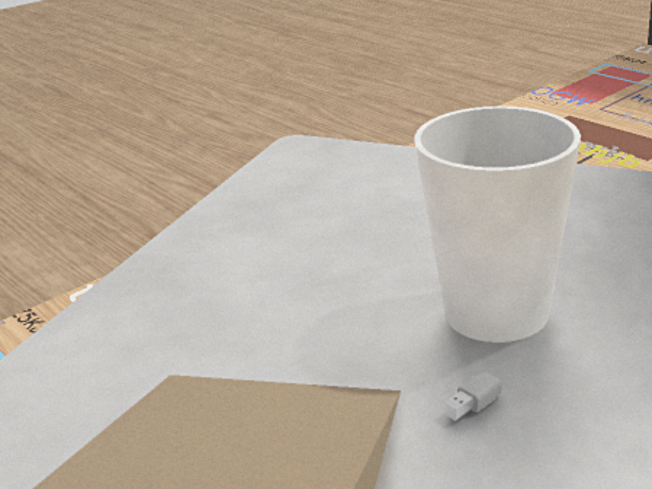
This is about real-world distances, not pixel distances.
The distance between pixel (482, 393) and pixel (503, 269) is 6.3 centimeters.
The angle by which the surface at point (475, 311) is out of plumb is 7 deg.
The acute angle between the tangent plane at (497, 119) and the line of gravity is 7 deg.
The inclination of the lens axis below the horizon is 29 deg.
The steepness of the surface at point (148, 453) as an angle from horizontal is 17 deg.
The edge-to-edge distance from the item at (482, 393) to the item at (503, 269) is 3.6 centimeters.
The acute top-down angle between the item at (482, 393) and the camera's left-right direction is 40 deg.
